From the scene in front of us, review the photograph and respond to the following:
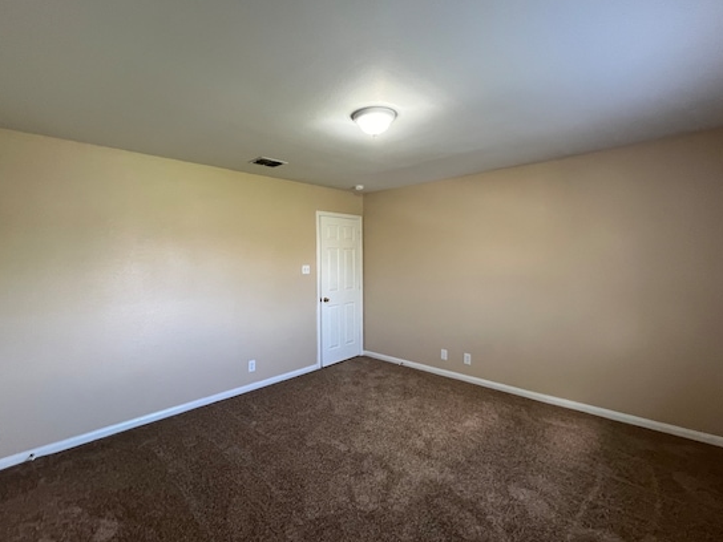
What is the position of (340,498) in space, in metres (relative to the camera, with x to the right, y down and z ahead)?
(-0.13, 1.40, 2.16)

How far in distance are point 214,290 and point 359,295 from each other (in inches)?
85.2

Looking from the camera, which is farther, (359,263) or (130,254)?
(359,263)

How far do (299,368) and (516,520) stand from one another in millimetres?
2960

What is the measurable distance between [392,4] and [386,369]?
157 inches

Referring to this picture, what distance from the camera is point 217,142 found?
282 centimetres

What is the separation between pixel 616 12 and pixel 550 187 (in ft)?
7.54

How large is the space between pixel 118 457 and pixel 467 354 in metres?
3.46

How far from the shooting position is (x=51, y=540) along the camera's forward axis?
184 cm

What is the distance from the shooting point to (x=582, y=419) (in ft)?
10.5

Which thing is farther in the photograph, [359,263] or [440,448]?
[359,263]

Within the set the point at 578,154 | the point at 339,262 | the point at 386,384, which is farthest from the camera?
the point at 339,262

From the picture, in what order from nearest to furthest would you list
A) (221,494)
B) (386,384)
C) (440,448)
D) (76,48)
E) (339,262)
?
(76,48), (221,494), (440,448), (386,384), (339,262)

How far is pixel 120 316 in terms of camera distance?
118 inches

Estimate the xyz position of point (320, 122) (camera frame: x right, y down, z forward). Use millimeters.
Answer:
(-281, -1020, 2404)

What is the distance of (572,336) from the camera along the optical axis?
340cm

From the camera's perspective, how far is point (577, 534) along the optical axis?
6.24ft

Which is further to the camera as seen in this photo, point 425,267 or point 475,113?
point 425,267

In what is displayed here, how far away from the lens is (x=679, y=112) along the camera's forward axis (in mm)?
2311

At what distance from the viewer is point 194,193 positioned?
343cm

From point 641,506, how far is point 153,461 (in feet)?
10.6

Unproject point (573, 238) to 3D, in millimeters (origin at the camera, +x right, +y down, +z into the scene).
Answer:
(2004, -308, 3350)

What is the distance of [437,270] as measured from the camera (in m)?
4.38
